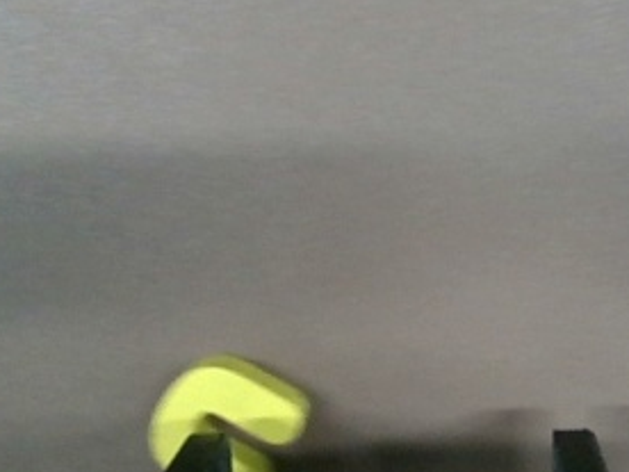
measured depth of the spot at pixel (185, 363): 7.0in
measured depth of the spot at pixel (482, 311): 6.6in
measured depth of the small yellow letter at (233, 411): 6.7in
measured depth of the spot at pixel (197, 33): 6.6in
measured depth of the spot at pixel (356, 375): 6.9in
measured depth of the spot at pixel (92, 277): 7.1in
